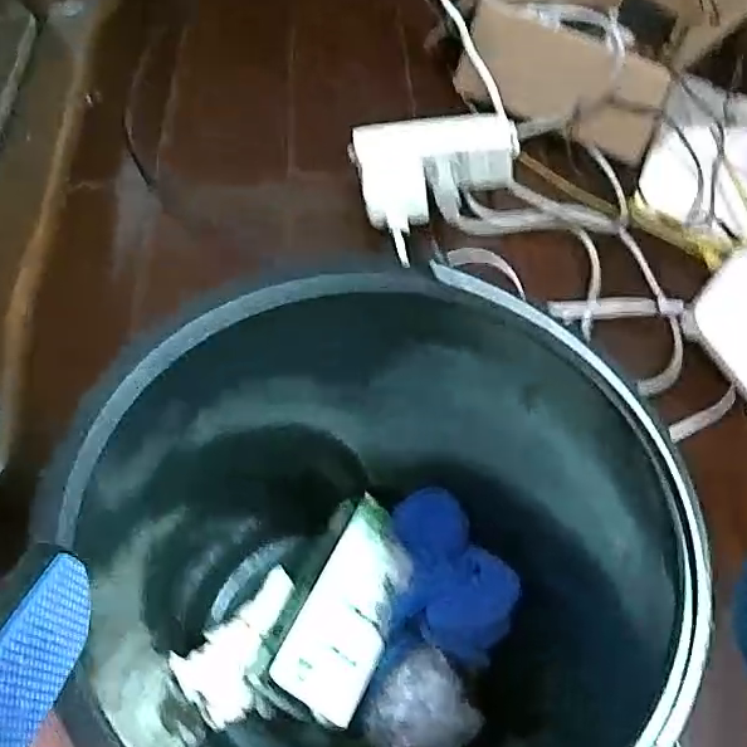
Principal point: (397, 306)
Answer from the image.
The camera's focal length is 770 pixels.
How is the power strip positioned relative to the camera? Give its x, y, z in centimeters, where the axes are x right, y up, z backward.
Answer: (2.0, 14.0, -62.6)
